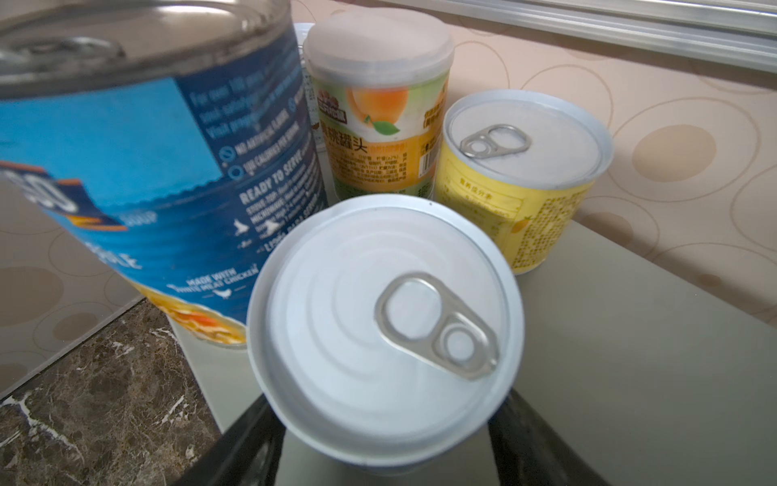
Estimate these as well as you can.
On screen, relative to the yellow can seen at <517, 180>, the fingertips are lower.
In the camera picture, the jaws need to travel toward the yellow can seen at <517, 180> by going up.
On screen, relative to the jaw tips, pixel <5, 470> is lower.
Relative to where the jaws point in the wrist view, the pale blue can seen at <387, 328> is 4 centimeters up.
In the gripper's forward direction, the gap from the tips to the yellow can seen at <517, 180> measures 4 centimeters.
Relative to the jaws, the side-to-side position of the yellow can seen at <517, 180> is 5 centimeters to the right.
